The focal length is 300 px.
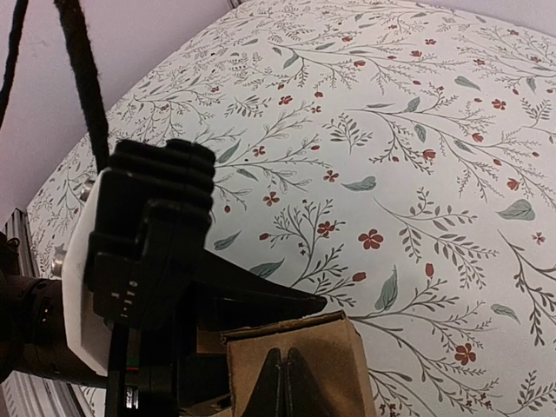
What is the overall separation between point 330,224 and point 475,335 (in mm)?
134

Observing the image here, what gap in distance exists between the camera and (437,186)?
0.21 metres

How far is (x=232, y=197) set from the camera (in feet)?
0.89

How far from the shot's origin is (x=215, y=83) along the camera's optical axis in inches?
15.94

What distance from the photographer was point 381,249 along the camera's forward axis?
200 mm

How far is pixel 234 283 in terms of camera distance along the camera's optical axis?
0.13 meters

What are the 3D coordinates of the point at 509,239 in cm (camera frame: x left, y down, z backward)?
(-16.6, 2.4, -16.8)

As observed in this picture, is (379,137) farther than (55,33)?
No

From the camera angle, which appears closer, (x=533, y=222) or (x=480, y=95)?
(x=533, y=222)

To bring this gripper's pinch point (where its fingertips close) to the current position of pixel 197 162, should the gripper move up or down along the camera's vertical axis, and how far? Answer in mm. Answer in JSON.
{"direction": "up", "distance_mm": 63}

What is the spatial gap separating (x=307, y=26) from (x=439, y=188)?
1.191ft

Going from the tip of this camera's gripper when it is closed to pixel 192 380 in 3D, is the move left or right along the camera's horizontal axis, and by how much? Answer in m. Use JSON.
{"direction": "left", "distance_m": 0.034}

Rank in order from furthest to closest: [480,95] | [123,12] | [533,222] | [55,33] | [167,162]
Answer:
[123,12] → [55,33] → [480,95] → [533,222] → [167,162]

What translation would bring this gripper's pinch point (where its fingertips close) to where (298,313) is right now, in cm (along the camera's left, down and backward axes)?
(-0.9, 0.4, -5.8)

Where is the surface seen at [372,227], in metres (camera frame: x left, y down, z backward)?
(-0.069, 0.015, -0.212)

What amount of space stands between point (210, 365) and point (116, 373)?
0.126 feet

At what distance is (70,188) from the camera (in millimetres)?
401

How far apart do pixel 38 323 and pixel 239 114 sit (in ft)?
0.98

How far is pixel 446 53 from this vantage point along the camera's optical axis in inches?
11.47

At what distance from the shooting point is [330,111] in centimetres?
29.2

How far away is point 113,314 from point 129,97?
56.1cm

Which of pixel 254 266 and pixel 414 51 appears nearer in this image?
pixel 254 266

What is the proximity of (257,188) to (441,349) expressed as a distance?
0.20 metres

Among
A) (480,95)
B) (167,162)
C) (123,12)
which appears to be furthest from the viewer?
(123,12)

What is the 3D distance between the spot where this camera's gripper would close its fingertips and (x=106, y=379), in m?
0.08

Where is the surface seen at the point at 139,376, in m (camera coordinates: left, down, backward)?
(0.054, 0.066, -0.093)

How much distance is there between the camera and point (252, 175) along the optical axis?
10.99 inches
